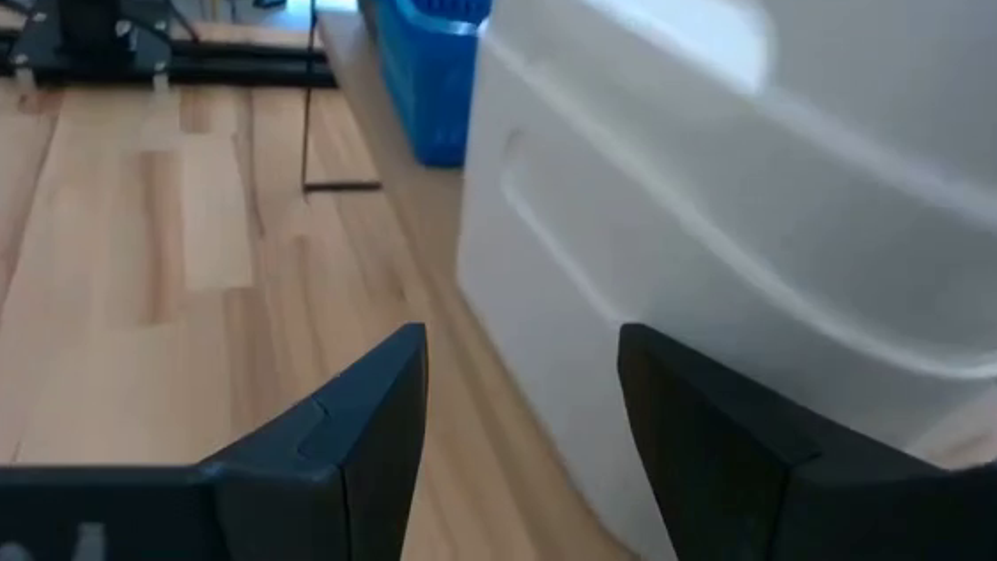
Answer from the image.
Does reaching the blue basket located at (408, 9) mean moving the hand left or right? Left.
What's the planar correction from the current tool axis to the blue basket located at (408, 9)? Left by 37 mm / up by 63 mm.
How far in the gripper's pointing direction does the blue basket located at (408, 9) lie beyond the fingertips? About 135 mm.
